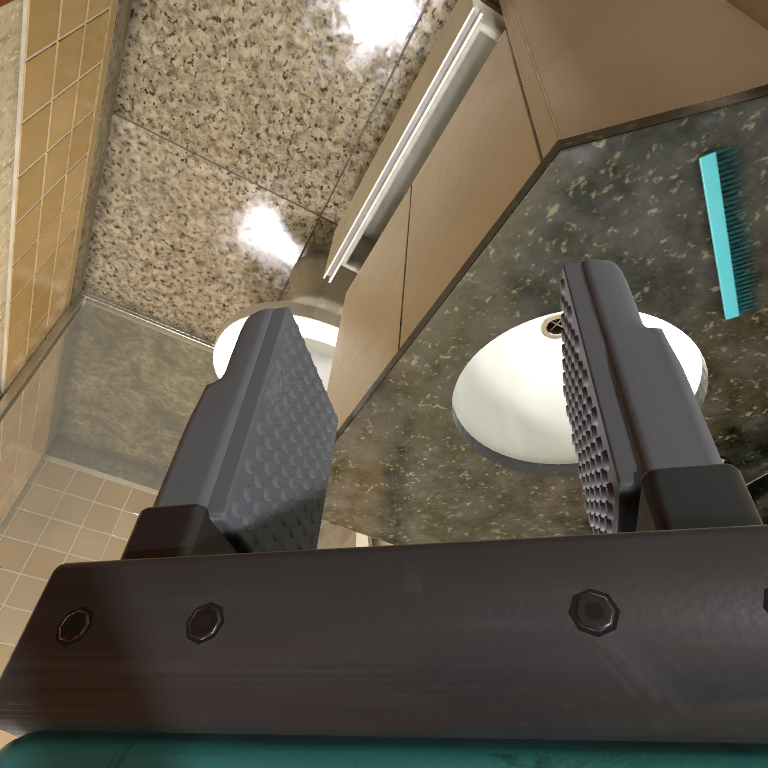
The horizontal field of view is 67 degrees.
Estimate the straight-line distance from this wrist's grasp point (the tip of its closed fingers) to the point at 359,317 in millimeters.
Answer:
878

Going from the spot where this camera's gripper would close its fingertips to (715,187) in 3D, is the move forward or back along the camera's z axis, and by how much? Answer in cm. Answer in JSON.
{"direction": "forward", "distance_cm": 32.8}

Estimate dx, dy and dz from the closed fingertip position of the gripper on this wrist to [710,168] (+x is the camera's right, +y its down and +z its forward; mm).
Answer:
(242, -160, 318)

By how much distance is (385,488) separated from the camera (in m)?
0.794

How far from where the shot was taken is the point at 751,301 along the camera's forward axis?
53.4 centimetres

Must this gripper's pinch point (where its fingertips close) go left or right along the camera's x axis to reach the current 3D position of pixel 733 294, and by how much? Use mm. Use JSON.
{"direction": "right", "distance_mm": 308}

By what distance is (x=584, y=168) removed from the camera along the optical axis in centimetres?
45.9

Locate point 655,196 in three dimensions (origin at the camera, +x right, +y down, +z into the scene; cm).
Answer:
(22.1, -15.3, 47.2)

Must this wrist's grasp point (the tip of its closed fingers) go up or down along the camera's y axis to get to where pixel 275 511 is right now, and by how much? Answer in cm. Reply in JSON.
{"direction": "down", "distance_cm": 3.0}

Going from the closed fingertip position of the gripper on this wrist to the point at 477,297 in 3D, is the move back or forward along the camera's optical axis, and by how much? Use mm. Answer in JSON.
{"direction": "forward", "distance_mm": 425}

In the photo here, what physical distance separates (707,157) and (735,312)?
0.167 m

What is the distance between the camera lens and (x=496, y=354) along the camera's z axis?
76.8 centimetres

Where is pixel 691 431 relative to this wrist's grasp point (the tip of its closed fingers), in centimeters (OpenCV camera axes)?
(3.0, 1.3, -5.3)

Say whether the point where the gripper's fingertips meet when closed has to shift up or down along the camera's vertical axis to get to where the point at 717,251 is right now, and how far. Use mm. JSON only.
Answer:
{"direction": "up", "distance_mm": 107}

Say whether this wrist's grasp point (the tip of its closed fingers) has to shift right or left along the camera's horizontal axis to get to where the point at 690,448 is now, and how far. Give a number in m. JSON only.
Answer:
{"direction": "right", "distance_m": 0.029}

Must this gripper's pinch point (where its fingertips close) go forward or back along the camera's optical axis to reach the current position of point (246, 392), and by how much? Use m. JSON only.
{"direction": "back", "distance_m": 0.024}

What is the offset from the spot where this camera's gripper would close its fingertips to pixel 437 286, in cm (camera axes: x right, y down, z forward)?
(5.1, -10.7, 54.8)

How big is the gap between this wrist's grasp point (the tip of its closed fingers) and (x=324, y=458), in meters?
0.035
